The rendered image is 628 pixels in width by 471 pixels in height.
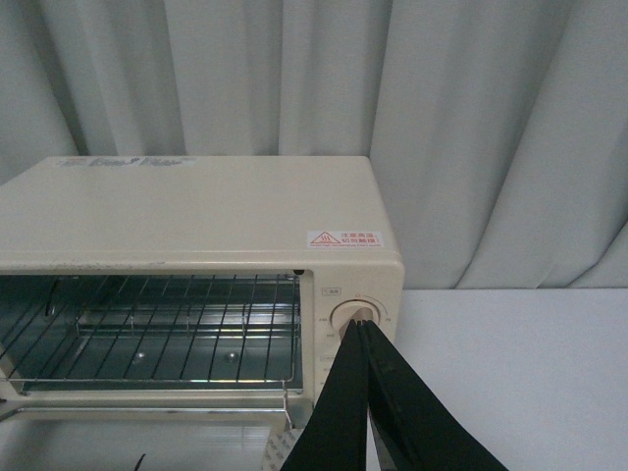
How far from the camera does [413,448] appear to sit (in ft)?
0.200

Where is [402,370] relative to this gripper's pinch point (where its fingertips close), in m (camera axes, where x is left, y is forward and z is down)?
(-0.010, -0.023, 0.003)

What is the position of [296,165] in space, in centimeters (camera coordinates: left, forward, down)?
(1.9, 40.4, -7.7)

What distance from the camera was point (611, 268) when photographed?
520mm

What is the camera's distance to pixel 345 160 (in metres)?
0.418

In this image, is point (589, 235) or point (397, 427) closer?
point (397, 427)

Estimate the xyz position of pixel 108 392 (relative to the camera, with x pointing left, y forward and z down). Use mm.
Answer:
(189, 355, 139)

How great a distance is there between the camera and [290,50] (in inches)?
14.06

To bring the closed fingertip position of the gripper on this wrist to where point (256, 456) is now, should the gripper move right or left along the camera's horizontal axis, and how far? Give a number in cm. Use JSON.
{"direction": "left", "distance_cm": 6.1}

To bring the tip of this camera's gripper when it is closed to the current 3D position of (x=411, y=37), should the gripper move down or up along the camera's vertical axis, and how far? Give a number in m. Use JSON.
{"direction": "up", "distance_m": 0.205}

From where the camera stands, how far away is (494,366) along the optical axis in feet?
1.468

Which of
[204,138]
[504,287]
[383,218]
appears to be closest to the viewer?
[383,218]

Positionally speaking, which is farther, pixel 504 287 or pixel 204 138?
pixel 504 287

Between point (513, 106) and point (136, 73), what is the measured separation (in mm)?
383

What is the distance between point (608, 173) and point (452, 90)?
0.669ft

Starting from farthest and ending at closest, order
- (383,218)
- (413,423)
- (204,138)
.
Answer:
(204,138) > (383,218) > (413,423)

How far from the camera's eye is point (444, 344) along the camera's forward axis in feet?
1.557

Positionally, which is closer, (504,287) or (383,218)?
(383,218)

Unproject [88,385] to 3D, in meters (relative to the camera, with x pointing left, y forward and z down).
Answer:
(0.214, 0.367, 0.138)

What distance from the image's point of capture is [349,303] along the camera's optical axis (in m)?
0.279

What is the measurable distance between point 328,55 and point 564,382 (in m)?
0.431

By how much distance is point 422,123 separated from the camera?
398 mm

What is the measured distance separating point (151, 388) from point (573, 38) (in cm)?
49.0

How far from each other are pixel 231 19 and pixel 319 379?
0.321m

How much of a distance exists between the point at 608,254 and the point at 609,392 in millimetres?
178

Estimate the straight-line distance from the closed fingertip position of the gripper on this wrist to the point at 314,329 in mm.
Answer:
199

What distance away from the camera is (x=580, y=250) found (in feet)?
1.640
